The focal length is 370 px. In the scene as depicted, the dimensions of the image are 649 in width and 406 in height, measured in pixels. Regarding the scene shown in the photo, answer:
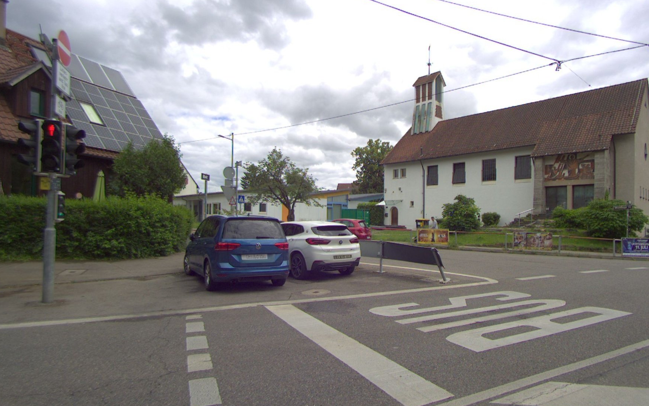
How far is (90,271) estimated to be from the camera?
30.8 ft

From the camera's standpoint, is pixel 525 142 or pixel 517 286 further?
pixel 525 142

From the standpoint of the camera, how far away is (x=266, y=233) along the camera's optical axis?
7800 millimetres

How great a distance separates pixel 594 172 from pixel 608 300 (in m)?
27.9

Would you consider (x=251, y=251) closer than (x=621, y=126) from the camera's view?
Yes

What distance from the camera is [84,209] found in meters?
11.7

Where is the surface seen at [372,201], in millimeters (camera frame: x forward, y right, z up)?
(47164, 6134, 130)

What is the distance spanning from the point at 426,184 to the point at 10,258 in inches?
1523

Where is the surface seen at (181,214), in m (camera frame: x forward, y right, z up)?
(14.71, -5.73, -0.44)

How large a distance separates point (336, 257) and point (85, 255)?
817 cm

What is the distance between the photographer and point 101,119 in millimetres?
17008

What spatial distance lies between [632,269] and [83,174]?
787 inches

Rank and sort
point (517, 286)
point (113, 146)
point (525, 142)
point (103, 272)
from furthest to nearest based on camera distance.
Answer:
point (525, 142) > point (113, 146) > point (103, 272) > point (517, 286)

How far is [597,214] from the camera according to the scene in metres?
21.5

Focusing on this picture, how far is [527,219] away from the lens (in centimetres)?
2783

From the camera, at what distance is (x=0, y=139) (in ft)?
41.6

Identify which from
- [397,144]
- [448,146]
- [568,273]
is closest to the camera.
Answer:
[568,273]

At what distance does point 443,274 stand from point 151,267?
8036 mm

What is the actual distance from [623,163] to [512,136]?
9.28 meters

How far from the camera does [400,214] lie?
45451 mm

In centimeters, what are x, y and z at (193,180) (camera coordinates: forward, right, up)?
(6840, -2445, 404)

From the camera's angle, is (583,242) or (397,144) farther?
(397,144)

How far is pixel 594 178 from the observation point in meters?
29.1
